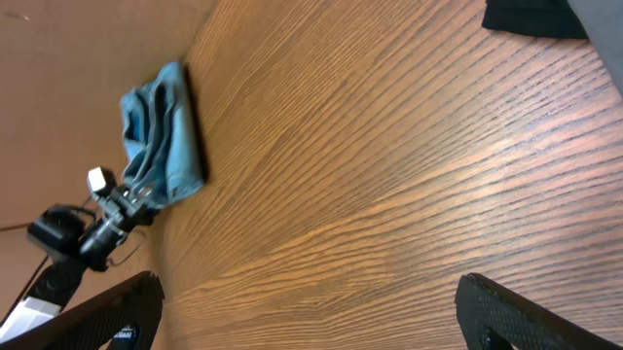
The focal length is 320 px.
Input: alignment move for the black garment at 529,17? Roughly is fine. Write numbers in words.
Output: right: thirteen centimetres, up: eight centimetres
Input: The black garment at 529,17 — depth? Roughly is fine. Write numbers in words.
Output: nineteen centimetres
